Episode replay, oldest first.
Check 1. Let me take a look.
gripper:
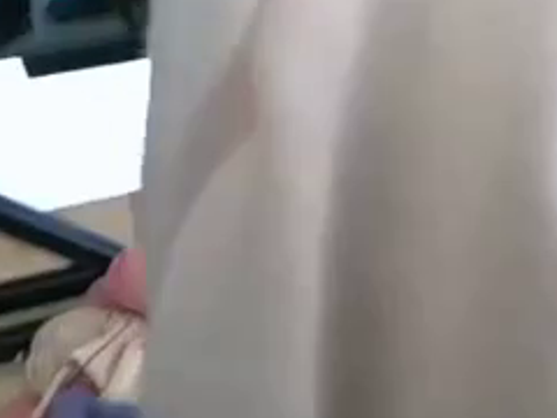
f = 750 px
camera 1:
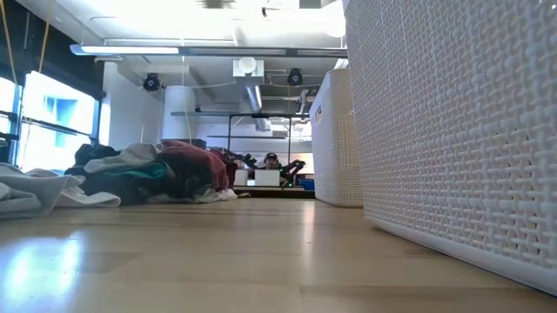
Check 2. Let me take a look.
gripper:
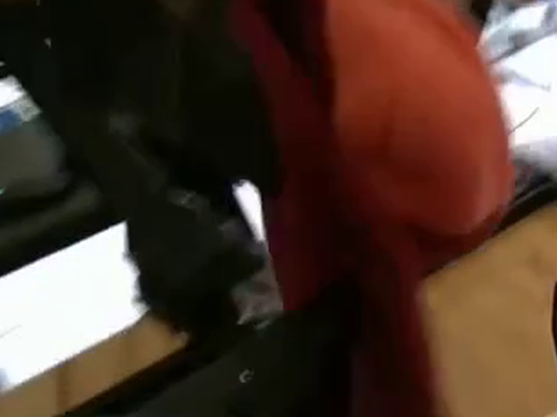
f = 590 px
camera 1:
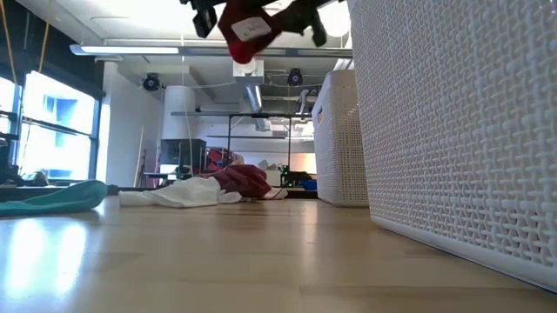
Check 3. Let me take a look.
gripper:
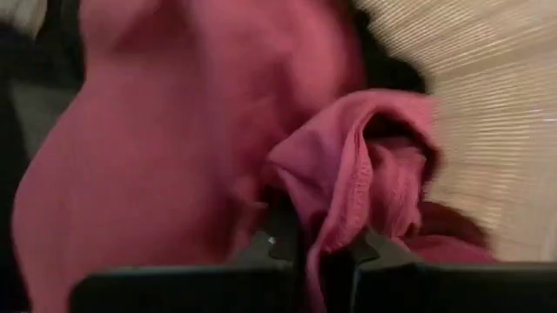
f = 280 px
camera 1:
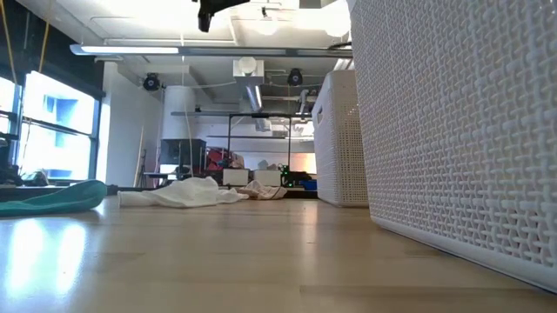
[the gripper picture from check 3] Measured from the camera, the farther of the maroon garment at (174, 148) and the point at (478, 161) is the point at (478, 161).
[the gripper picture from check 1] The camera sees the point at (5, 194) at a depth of 53.6 cm.
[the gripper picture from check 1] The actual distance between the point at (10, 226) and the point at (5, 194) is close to 2.3 cm.
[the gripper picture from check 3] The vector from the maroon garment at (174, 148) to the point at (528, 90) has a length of 21.8 cm.
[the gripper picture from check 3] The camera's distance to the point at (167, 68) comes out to 11.9 cm.
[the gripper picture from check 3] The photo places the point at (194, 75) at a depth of 11.5 cm.
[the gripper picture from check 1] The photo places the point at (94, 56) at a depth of 92.5 cm.
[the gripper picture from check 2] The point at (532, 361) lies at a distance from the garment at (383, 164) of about 41.7 cm.
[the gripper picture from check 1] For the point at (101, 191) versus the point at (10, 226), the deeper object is the point at (101, 191).
